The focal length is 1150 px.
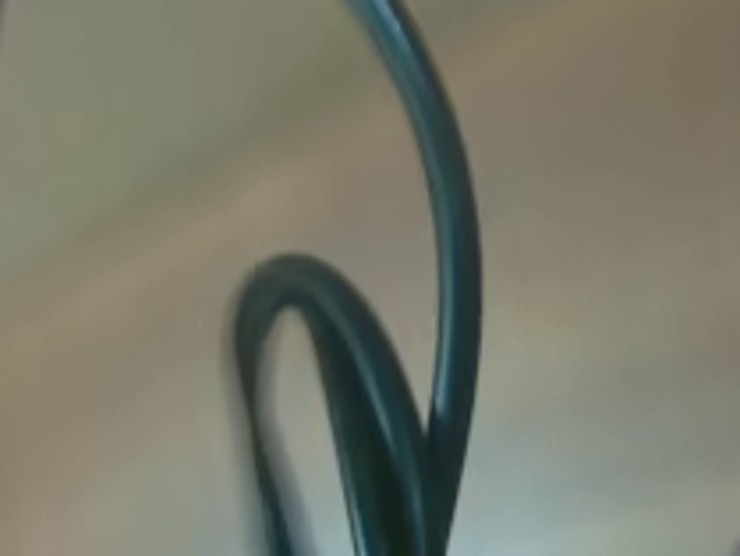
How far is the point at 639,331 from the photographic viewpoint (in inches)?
16.20

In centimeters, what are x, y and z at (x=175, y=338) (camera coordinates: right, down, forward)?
(-9.8, 3.1, 58.7)

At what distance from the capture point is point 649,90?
43.8cm

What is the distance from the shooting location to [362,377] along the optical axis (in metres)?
0.098

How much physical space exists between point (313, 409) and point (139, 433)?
120 mm

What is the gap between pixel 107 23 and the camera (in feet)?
1.777

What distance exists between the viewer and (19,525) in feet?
2.076

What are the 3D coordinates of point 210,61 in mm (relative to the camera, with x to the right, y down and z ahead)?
(-78, -107, 573)

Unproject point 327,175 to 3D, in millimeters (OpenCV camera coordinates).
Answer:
(-19, -48, 545)

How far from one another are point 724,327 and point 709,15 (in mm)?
122

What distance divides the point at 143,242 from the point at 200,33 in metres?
0.130

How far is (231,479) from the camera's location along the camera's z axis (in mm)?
530

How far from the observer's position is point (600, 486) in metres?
0.403

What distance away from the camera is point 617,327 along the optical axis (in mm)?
417

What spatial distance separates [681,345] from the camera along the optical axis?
39.8 cm
